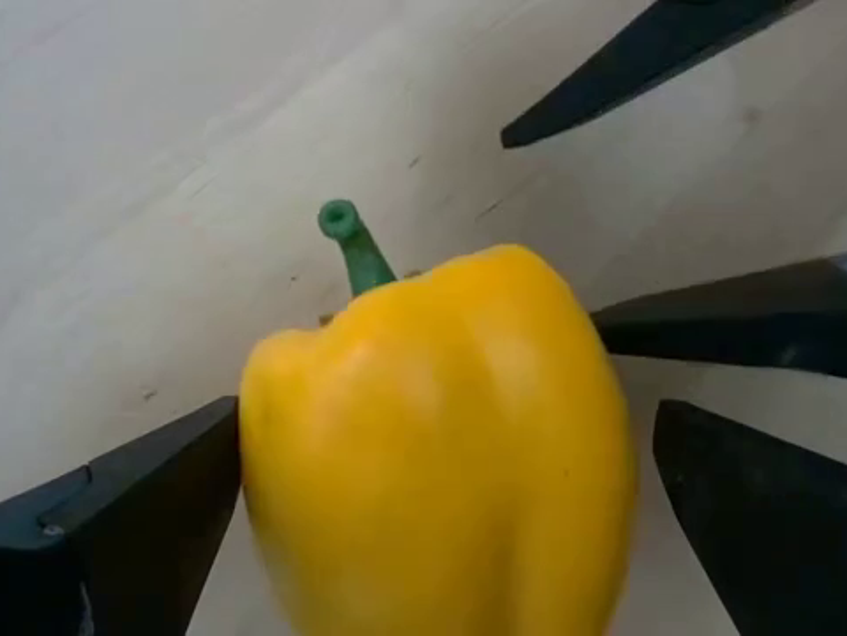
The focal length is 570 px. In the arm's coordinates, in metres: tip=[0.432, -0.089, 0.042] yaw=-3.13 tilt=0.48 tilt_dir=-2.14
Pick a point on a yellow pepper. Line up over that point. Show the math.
Yellow pepper: at (427, 440)
Spot straight below the gripper: (433, 423)
Error right in the picture ≈ -0.010 m
Error up in the picture ≈ 0.000 m
Picture right, in the arm's axes = (cos(yaw), sin(yaw)) = (cos(-3.13), sin(-3.13)) = (-1.000, -0.012)
Picture up, in the arm's axes = (-sin(yaw), cos(yaw)) = (0.012, -1.000)
Move = error right × picture right + error up × picture up = -0.010 × (-1.000, -0.012) + 0.000 × (0.012, -1.000) = (0.010, 0.000) m
Goal = tip + move = (0.432, -0.089) + (0.010, 0.000) = (0.442, -0.089) m
Distance to move = √(0.010² + 0.000²) = 0.010 m
Lined up already (within 0.02 m)? 0.010 < 0.02, so yes
